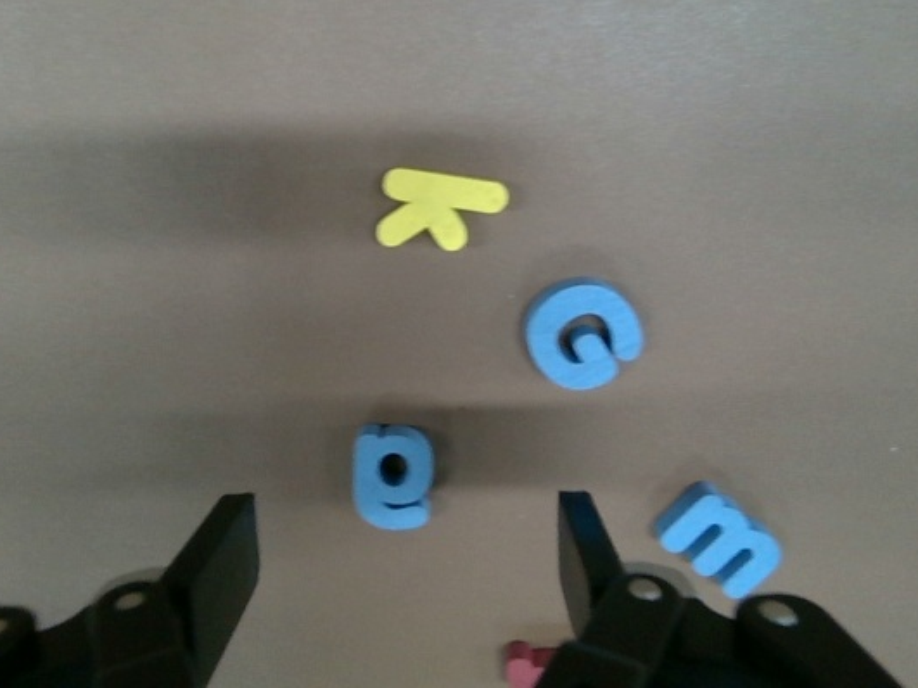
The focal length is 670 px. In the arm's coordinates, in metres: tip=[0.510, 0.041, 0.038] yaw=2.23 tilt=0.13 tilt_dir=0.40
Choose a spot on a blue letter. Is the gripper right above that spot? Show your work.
Blue letter: pixel (395, 472)
Where the gripper would land: (417, 441)
Offset right in the image ≈ -0.007 m
Offset up in the image ≈ -0.014 m
Image right, in the arm's axes = (cos(yaw), sin(yaw)) = (cos(2.23), sin(2.23)) = (-0.612, 0.790)
Image up, in the arm's axes = (-sin(yaw), cos(yaw)) = (-0.790, -0.612)
Move = offset right × image right + offset up × image up = -0.007 × (-0.612, 0.790) + (-0.014) × (-0.790, -0.612) = (0.015, 0.003) m
Target = tip + move = (0.510, 0.041) + (0.015, 0.003) = (0.525, 0.044) m
Length of the move = √(0.015² + 0.003²) = 0.015 m
Lined up (within 0.02 m)? 0.015 < 0.02, so yes
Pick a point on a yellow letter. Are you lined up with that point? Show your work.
Yellow letter: pixel (439, 208)
Where the gripper would land: (417, 441)
Offset right in the image ≈ 0.008 m
Offset up in the image ≈ 0.071 m
Image right, in the arm's axes = (cos(yaw), sin(yaw)) = (cos(2.23), sin(2.23)) = (-0.612, 0.790)
Image up, in the arm's axes = (-sin(yaw), cos(yaw)) = (-0.790, -0.612)
Move = offset right × image right + offset up × image up = 0.008 × (-0.612, 0.790) + 0.071 × (-0.790, -0.612) = (-0.061, -0.037) m
Target = tip + move = (0.510, 0.041) + (-0.061, -0.037) = (0.449, 0.004) m
Length of the move = √((-0.061)² + (-0.037)²) = 0.071 m
Lined up (within 0.02 m)? 0.071 ≥ 0.02, so no
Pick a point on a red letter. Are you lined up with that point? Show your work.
Red letter: pixel (529, 661)
Where the gripper would land: (417, 441)
Offset right in the image ≈ 0.037 m
Offset up in the image ≈ -0.083 m
Image right, in the arm's axes = (cos(yaw), sin(yaw)) = (cos(2.23), sin(2.23)) = (-0.612, 0.790)
Image up, in the arm's axes = (-sin(yaw), cos(yaw)) = (-0.790, -0.612)
Move = offset right × image right + offset up × image up = 0.037 × (-0.612, 0.790) + (-0.083) × (-0.790, -0.612) = (0.043, 0.080) m
Target = tip + move = (0.510, 0.041) + (0.043, 0.080) = (0.553, 0.121) m
Length of the move = √(0.043² + 0.080²) = 0.091 m
Lined up (within 0.02 m)? 0.091 ≥ 0.02, so no
